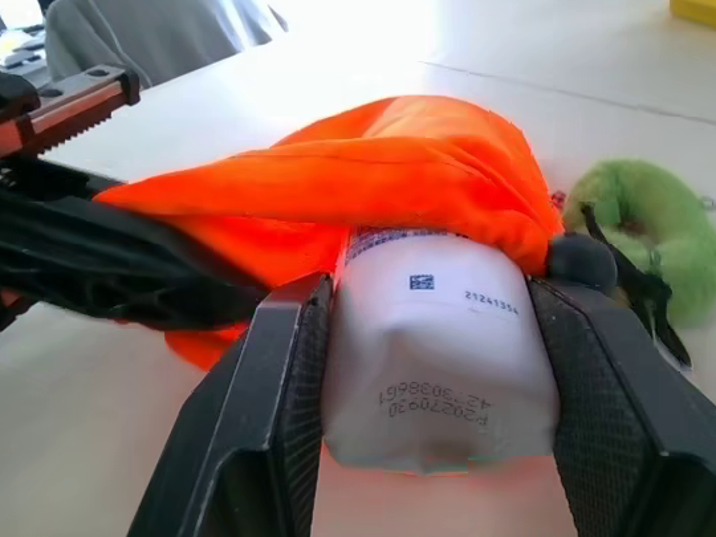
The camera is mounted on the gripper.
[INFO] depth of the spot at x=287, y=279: 114 mm
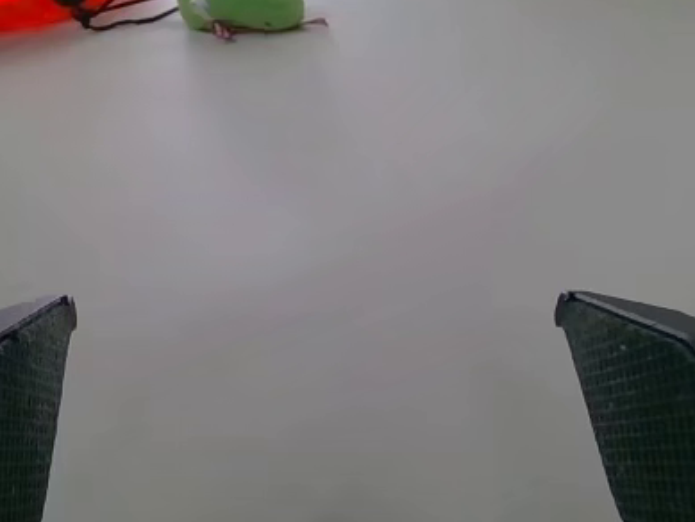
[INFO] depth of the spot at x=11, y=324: 76 mm
